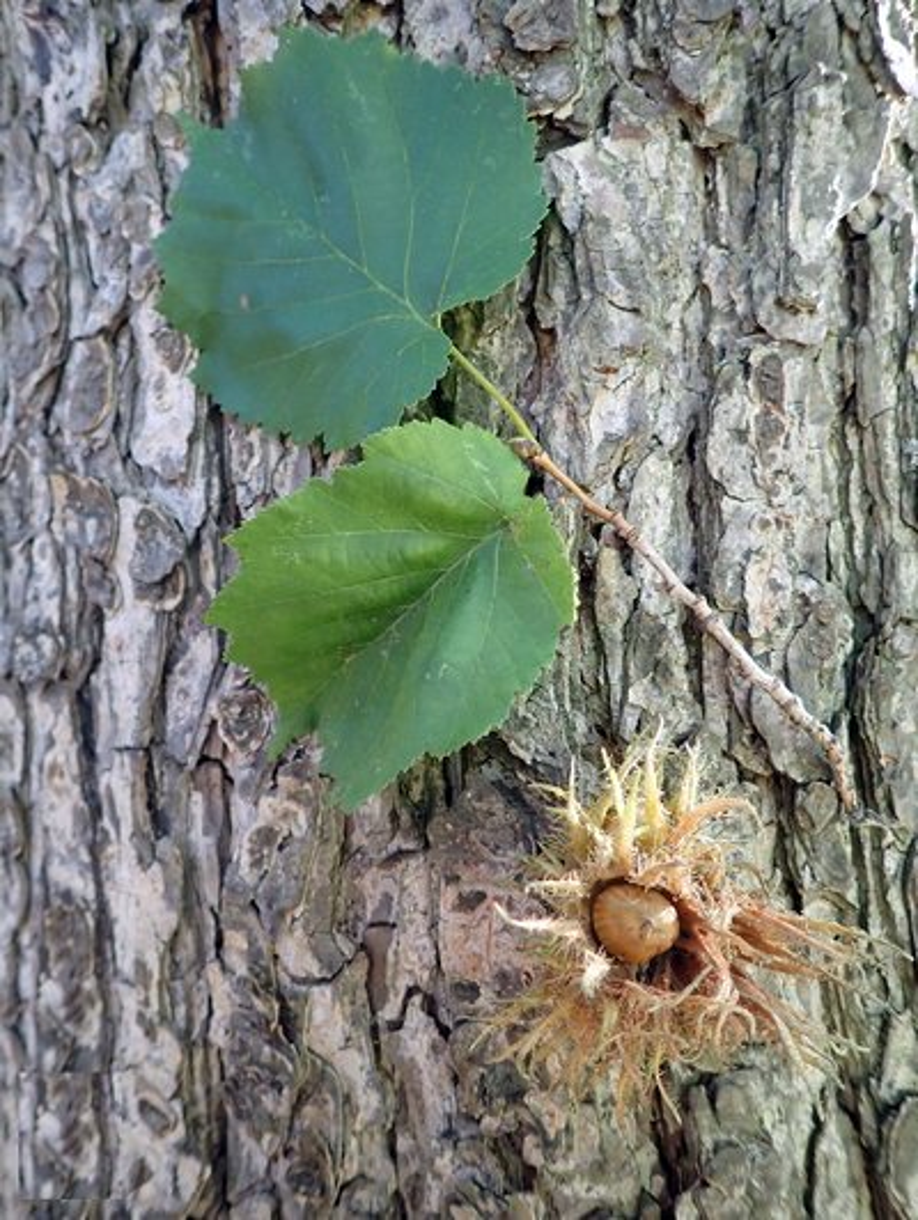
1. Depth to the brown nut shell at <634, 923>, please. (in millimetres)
284 mm.
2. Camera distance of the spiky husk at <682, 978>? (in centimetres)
29.2 cm.
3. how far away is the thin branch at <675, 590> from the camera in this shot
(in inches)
12.4 in.
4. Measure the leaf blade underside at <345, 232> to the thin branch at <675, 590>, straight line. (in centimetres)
9.6 cm.
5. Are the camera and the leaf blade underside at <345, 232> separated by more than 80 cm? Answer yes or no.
No.
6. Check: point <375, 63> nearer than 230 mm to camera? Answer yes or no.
No.
